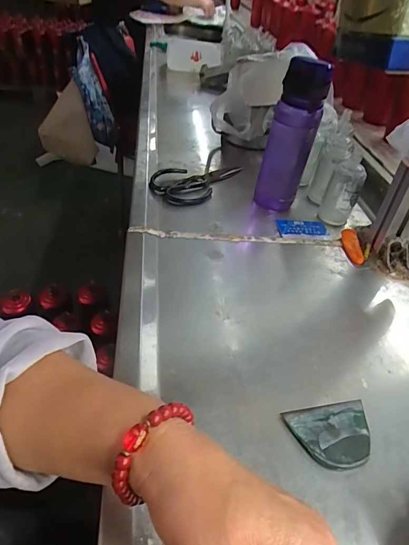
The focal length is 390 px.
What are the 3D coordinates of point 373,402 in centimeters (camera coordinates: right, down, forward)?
(17.3, 13.3, 39.5)

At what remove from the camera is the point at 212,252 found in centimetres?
55.4

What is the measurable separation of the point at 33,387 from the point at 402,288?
50.8cm

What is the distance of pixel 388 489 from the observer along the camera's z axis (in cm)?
32.7

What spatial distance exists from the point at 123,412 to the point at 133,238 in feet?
1.233

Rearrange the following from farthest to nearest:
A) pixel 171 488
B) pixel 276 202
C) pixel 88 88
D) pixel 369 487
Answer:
1. pixel 88 88
2. pixel 276 202
3. pixel 369 487
4. pixel 171 488

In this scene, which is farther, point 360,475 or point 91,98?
point 91,98

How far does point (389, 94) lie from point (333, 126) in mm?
335

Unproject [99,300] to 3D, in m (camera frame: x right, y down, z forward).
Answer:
(-0.283, 0.075, 1.043)

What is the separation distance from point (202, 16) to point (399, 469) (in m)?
2.599

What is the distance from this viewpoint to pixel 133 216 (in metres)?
0.595

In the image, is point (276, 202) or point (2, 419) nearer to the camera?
point (2, 419)

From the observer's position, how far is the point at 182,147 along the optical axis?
2.687 ft

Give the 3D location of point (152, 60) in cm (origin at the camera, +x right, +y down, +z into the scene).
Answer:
(-19.1, -77.8, 141.9)

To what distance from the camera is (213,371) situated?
32.40 inches

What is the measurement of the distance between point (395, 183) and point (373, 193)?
249 mm

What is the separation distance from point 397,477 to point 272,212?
1.441 feet

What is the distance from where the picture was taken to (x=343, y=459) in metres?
0.333

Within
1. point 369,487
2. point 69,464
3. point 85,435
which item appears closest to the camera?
point 85,435

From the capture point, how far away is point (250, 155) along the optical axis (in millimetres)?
857

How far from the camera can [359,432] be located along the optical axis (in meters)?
0.357

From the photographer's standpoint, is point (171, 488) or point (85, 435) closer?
point (171, 488)

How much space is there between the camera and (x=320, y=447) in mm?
340
